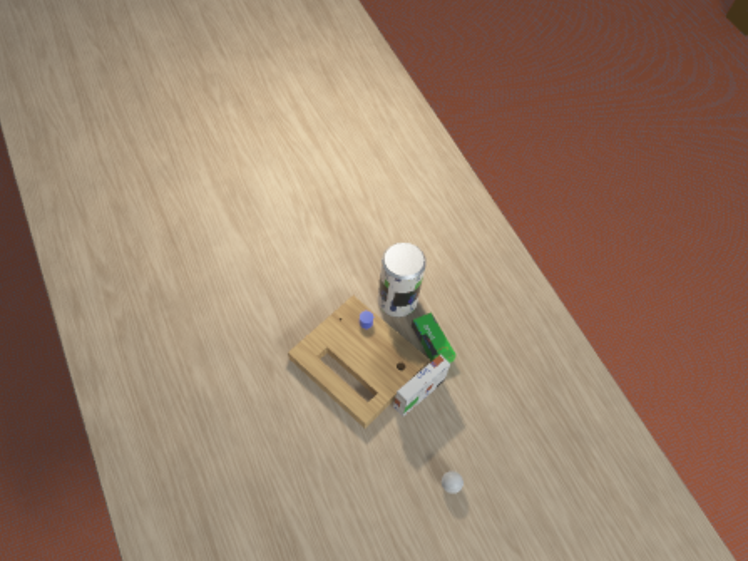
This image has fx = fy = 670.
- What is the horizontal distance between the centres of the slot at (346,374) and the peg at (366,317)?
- 0.095 m.
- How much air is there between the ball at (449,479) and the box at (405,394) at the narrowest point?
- 0.106 m.
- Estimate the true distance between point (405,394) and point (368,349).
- 0.115 m.
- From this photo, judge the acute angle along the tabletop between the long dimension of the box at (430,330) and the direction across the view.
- 64 degrees.
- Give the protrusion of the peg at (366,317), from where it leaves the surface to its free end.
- 0.018 m.
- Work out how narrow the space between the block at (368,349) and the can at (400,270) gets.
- 0.019 m.
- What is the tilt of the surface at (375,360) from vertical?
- 90 degrees.
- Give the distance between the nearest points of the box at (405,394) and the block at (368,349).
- 0.008 m.
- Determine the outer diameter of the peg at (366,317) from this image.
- 0.022 m.
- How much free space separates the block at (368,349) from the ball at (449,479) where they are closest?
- 0.131 m.
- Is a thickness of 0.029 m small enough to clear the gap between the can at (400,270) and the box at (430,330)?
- No.
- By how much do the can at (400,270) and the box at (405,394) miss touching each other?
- 0.107 m.
